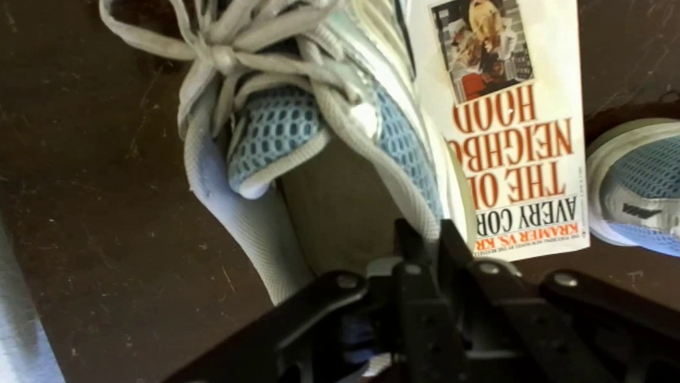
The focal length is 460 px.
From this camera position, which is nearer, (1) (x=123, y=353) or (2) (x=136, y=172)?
(2) (x=136, y=172)

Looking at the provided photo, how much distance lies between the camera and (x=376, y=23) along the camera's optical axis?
15.1 cm

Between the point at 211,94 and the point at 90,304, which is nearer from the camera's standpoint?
the point at 211,94

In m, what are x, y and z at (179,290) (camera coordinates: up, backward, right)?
(-0.078, -0.368, -0.126)

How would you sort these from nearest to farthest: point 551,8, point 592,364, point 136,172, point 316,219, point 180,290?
point 592,364 < point 316,219 < point 551,8 < point 136,172 < point 180,290

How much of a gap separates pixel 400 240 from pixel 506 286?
0.042m

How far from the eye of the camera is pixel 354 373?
0.399 ft

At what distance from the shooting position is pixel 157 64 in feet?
1.047

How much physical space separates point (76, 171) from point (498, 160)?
296 mm

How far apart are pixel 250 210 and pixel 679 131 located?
0.268 metres

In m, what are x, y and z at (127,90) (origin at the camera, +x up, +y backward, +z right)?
(0.070, -0.325, -0.148)

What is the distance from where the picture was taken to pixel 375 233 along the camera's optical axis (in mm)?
194

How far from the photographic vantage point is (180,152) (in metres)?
0.336

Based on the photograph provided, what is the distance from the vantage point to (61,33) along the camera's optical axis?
1.040ft

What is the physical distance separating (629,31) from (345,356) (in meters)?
0.304

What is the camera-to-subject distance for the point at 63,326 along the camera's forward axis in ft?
1.249

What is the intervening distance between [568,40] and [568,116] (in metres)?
0.043

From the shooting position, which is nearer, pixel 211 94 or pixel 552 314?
pixel 552 314

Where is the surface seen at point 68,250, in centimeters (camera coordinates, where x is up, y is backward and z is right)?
(-4.5, -36.1, -21.0)

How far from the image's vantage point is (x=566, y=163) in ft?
0.929

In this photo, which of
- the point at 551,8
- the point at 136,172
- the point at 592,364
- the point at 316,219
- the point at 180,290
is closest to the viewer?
the point at 592,364

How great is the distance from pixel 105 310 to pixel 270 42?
1.057 feet

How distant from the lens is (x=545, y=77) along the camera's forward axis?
270 mm
